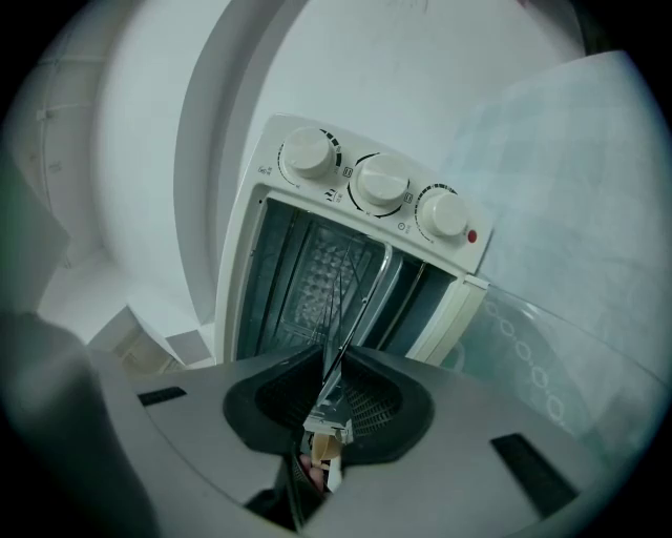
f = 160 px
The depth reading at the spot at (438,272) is 18 cm.
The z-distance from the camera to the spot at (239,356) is 20 cm.
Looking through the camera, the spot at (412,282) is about 20 cm away.
